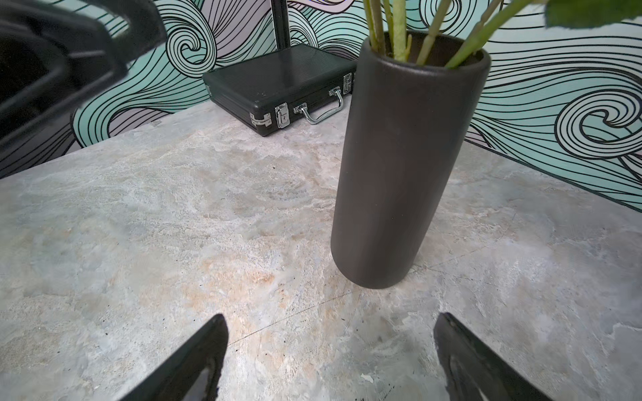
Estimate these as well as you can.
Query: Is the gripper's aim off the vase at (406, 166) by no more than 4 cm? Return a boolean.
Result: false
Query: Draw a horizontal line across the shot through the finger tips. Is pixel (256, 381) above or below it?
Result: below
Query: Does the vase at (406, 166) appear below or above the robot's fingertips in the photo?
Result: above
